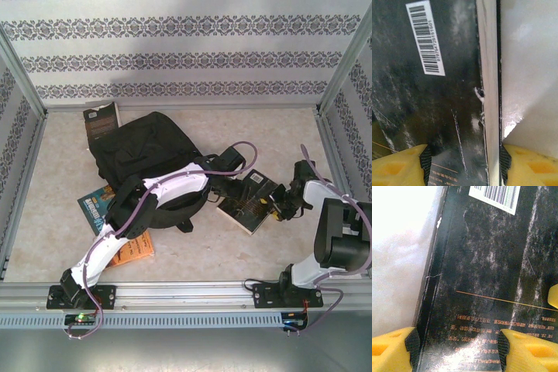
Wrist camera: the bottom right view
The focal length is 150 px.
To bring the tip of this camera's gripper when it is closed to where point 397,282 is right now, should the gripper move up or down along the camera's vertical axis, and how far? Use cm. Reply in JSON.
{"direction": "up", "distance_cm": 3.3}

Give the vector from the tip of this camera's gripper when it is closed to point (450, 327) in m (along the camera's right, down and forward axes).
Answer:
(-0.005, -0.004, 0.005)

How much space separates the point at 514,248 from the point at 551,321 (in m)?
0.073

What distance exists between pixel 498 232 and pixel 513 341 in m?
0.073

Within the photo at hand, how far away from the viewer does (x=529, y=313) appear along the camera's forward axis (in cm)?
12.4

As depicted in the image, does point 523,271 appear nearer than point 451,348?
No

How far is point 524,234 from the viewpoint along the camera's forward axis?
119 millimetres

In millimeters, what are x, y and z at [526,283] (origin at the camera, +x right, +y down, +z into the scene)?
(48, 4, 122)

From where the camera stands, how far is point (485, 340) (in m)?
0.109

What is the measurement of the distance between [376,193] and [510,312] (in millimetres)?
120

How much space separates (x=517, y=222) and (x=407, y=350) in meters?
0.113

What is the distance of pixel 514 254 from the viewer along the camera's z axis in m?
0.116

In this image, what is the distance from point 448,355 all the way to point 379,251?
0.079 meters

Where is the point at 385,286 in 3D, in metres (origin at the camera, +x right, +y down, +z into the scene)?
(-0.050, 0.005, 0.093)

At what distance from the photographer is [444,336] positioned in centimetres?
9.7

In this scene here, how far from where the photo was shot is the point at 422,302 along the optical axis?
3.62 inches

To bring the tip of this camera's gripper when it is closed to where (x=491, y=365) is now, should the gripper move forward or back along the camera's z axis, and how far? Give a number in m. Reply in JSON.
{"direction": "forward", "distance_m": 0.019}

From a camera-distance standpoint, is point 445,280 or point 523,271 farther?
point 523,271

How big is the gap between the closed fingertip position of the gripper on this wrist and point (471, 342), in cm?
1.7

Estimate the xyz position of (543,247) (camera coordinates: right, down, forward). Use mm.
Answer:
(64, -26, 128)

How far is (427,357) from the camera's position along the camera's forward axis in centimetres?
9.3

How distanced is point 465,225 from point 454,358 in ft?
0.289

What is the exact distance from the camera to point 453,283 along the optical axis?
0.322 ft

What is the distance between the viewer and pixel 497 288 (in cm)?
11.2
